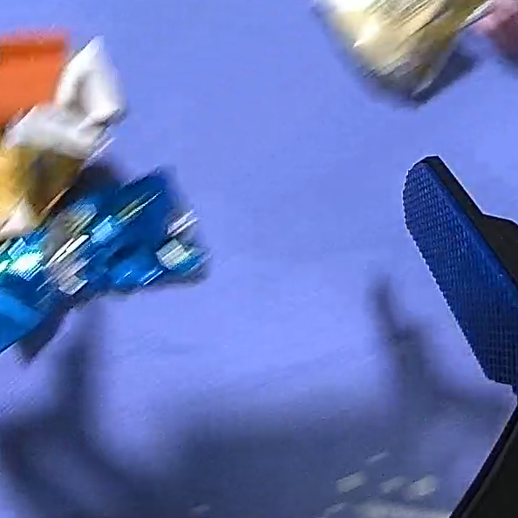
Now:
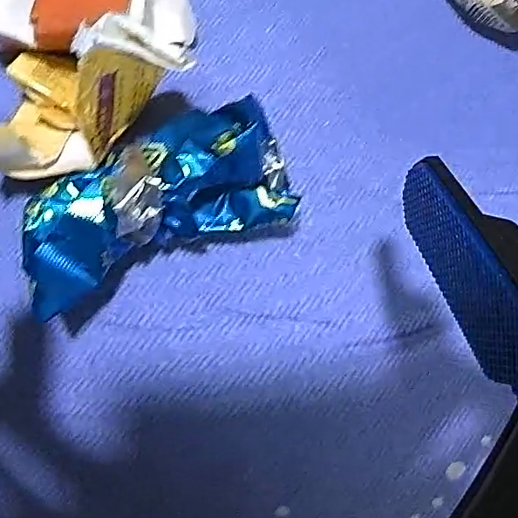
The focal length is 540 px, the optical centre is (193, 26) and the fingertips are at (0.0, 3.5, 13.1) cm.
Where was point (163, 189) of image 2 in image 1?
[88, 247]
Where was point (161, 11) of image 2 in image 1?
[91, 90]
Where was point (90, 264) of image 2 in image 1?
[32, 310]
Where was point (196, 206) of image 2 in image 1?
[114, 263]
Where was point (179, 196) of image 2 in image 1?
[98, 255]
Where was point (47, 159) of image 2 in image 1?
[1, 220]
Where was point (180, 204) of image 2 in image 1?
[100, 261]
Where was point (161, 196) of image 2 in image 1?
[86, 253]
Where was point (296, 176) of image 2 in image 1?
[204, 232]
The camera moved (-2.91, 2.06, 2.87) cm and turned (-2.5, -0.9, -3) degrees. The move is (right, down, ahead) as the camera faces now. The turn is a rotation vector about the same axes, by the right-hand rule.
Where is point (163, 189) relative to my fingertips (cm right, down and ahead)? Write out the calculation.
Same point in image 1: (88, 247)
Lens distortion: too large to triangulate
Estimated depth ≈ 13.8 cm
Right of the camera = (x - centre x) · depth / focal length = (163 - 193) · 13.8 / 540 = -0.8 cm
Down from the camera = (y - centre y) · depth / focal length = (189 - 26) · 13.8 / 540 = 4.2 cm
From the fingertips = (right, down, depth) - fingertips = (-0.8, 4.2, 13.8) - (0.0, 3.5, 13.1) = (-0.8, 0.7, 0.7) cm
Between the fingers? maybe
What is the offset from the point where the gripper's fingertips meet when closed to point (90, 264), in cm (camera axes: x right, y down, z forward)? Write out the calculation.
Same point in image 1: (32, 310)
Lens distortion: too large to triangulate
Estimated depth ≈ 12.7 cm
Right of the camera ≈ -2.7 cm
Down from the camera ≈ 6.1 cm
From the fingertips = (right, down, depth) - fingertips = (-2.7, 6.1, 12.7) - (0.0, 3.5, 13.1) = (-2.7, 2.6, -0.4) cm
Between the fingers? no
